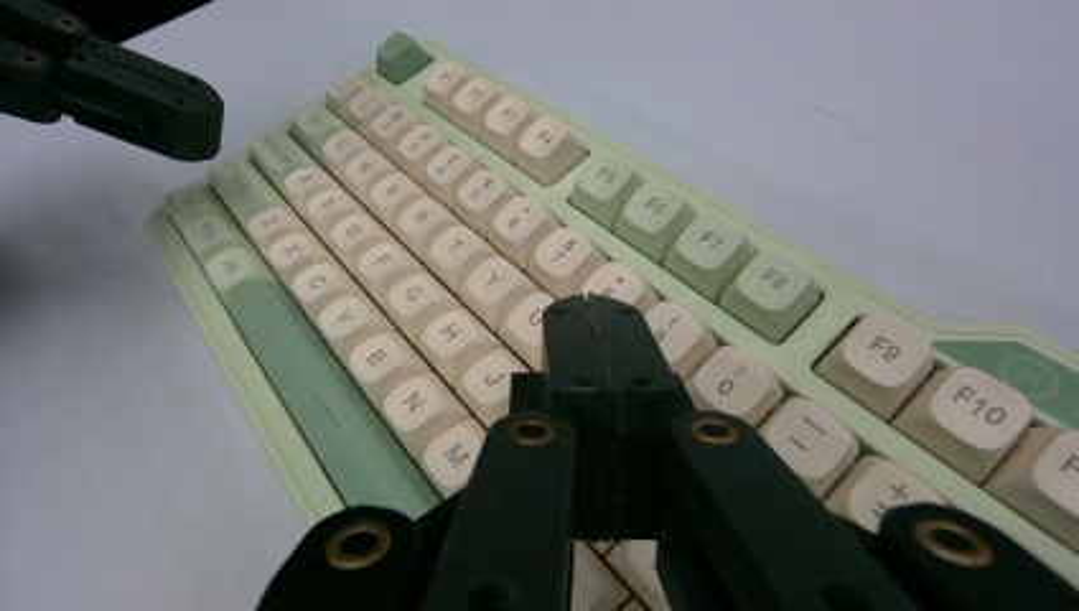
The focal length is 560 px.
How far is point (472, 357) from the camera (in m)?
0.145
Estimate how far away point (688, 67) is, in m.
0.252
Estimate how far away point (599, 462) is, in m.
0.077
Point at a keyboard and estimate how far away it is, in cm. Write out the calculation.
Pixel: (375, 245)
Edges: (168, 263), (1023, 332)
Span in pixels = √((1023 − 168)² + (332 − 263)²) = 858 px
Real span ≈ 25.3 cm
Depth = focal length × real span / span in pixels = 560 × 25.3 / 858 = 16.5 cm
